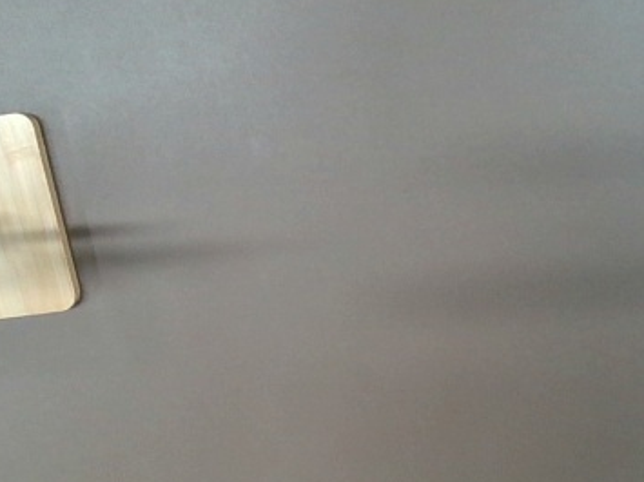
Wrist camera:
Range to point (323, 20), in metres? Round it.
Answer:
It's 0.54 m away.
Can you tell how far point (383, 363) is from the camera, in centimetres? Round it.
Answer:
Looks like 59 cm.
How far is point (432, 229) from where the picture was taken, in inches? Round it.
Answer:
Point (432, 229) sits about 22 in away.
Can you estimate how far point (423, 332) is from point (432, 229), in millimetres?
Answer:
About 88 mm, straight-line.
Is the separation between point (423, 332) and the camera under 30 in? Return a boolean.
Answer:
True
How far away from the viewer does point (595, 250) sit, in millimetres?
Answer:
Approximately 569 mm.
